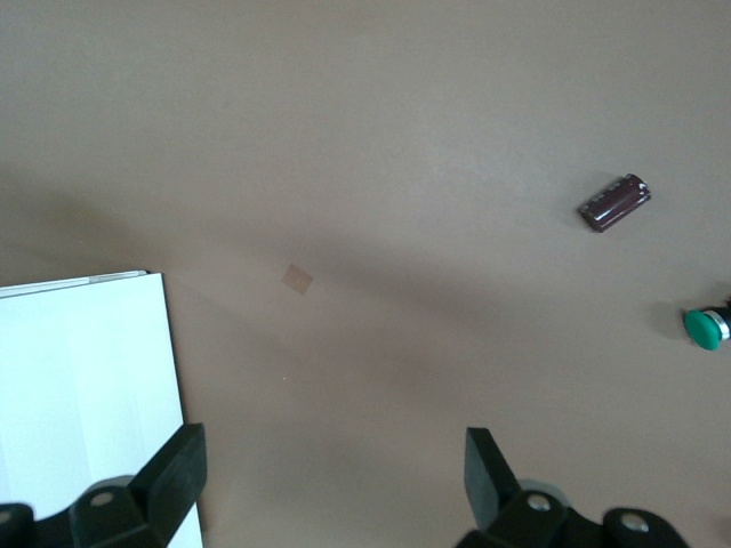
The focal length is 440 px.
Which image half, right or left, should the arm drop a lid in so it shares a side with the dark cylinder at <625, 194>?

right

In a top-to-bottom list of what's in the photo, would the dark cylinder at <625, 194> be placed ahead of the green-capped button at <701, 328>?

yes

